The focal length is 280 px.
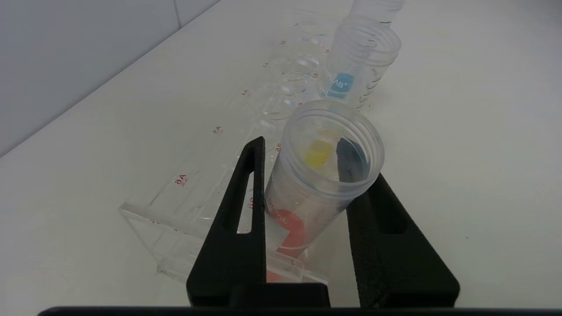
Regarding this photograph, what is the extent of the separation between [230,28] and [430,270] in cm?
41.5

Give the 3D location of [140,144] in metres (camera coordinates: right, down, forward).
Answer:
(-0.122, -0.010, 0.249)

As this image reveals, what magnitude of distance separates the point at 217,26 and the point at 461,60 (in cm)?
33.9

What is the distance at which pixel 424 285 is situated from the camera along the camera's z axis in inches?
2.48

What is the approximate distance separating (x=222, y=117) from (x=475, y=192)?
0.230m

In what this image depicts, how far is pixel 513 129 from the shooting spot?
0.928 feet

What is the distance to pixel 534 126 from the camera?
0.940 feet

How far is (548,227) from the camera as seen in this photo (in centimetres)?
20.9

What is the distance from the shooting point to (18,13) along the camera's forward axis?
22.3 centimetres

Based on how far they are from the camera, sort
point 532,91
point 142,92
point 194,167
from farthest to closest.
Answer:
point 532,91 > point 142,92 > point 194,167

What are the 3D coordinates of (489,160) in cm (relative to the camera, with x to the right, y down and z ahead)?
(19.0, 0.4, 25.2)

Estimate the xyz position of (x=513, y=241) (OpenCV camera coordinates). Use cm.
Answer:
(16.8, 6.1, 20.0)

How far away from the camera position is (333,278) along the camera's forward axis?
0.178 metres

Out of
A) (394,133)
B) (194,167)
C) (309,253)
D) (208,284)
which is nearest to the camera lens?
(208,284)

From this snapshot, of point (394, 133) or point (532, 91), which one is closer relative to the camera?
point (394, 133)

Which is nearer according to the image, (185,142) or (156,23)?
(185,142)

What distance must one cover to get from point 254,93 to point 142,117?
11.5cm

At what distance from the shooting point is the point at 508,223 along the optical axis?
210mm

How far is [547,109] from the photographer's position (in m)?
0.307

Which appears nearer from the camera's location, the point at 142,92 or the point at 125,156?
the point at 125,156

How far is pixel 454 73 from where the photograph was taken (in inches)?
13.79

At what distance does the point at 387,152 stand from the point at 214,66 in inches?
8.63

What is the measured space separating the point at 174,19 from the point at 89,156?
0.254 m
